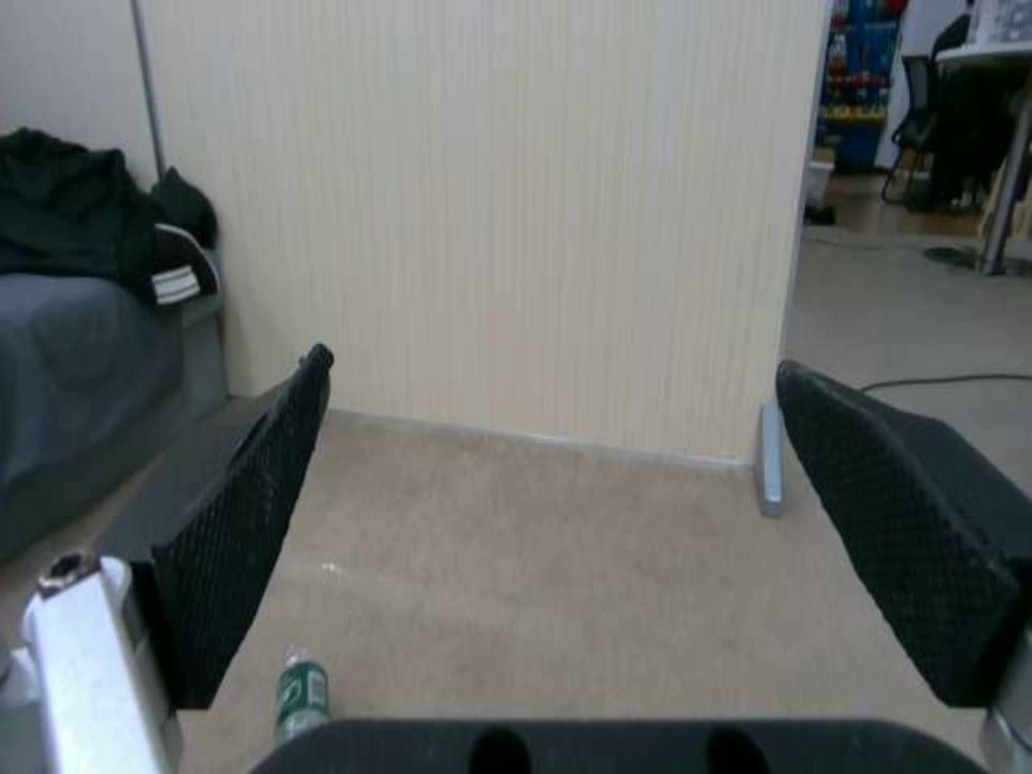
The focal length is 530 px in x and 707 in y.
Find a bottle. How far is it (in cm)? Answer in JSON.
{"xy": [302, 697], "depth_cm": 56.9}
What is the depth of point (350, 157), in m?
1.07
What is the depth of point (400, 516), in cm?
92.3
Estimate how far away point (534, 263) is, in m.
1.04
